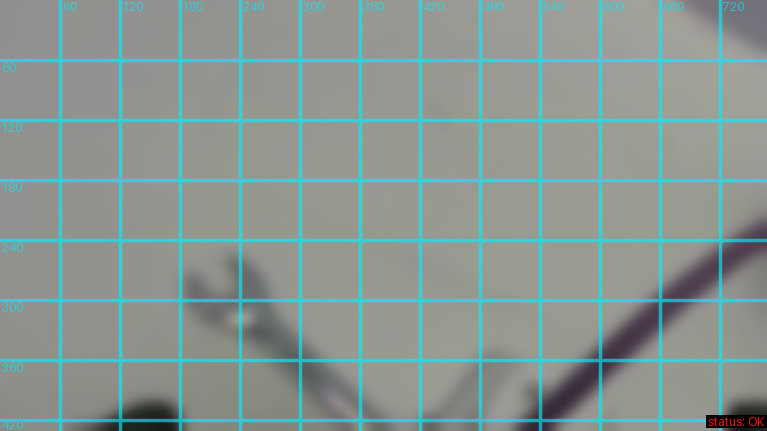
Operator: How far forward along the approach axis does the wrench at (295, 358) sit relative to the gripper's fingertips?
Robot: That'd be 18.9 cm.
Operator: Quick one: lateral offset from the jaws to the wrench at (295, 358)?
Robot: 8.9 cm left to line up with the wrench at (295, 358).
